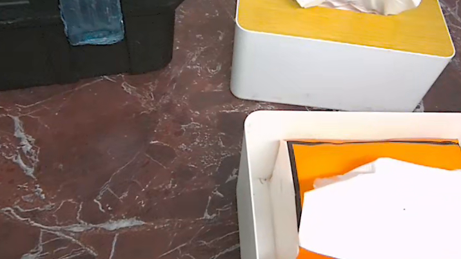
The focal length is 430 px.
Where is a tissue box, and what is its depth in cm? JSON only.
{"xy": [322, 58], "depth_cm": 41.1}
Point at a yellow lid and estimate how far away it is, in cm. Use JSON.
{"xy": [267, 13], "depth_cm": 40.4}
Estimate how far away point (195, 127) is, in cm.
43.3
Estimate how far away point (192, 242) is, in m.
0.365
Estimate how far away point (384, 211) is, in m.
0.301
